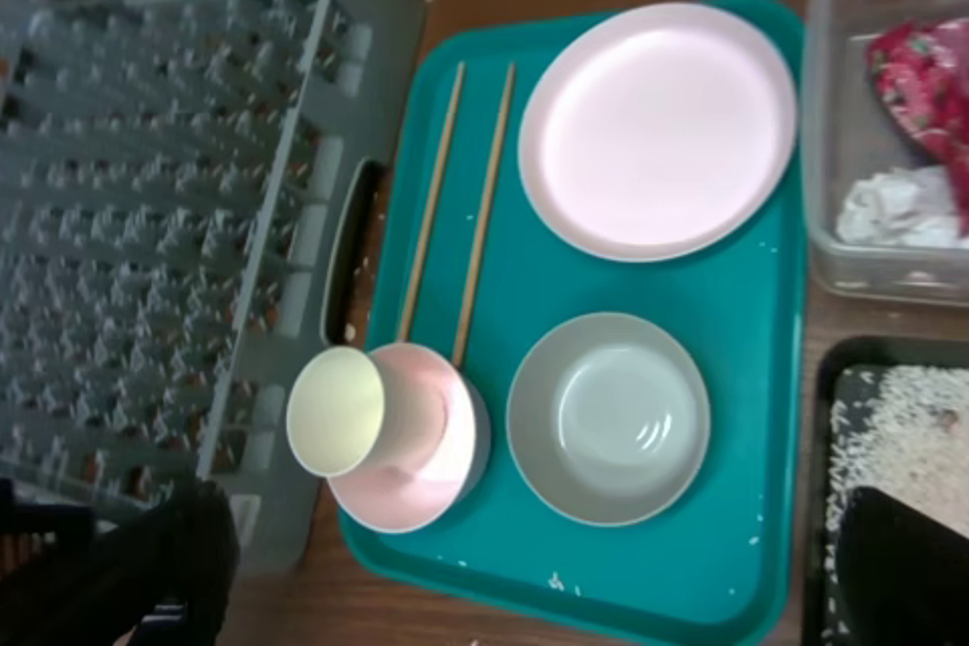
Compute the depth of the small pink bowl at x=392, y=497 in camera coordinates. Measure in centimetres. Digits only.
43
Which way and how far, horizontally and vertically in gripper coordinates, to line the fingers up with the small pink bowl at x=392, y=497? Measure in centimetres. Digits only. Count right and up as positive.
-9, -24
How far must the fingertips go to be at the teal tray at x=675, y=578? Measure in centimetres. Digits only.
33
